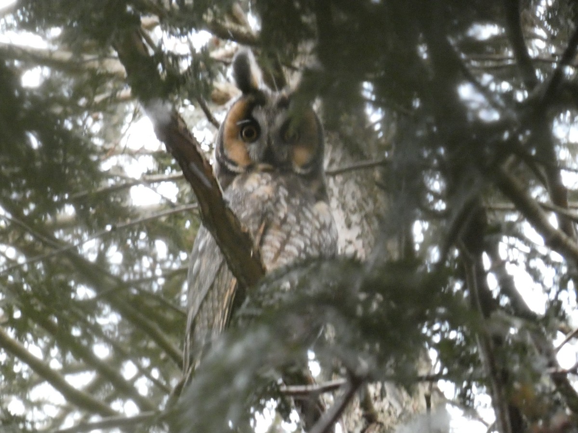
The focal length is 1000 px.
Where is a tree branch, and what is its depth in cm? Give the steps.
Position in the image: (190, 161)
Opposite edges: (121, 35), (254, 283)
Size in pixels = sqrt((254 - 121)^2 + (283 - 35)^2) = 281 px
True size ≈ 22.6 cm
Distance from the camera = focal length * true size / size in pixels = 1000 * 22.6 / 281 = 80.4 cm
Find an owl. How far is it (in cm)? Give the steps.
Position in the image: (260, 198)
Opposite edges: (186, 376), (288, 92)
Size in pixels = sqrt((288 - 186)^2 + (376 - 92)^2) = 302 px
True size ≈ 33.5 cm
Distance from the camera = focal length * true size / size in pixels = 1000 * 33.5 / 302 = 110.9 cm
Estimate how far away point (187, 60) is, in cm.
82.1
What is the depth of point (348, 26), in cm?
65.2
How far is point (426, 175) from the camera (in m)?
0.621
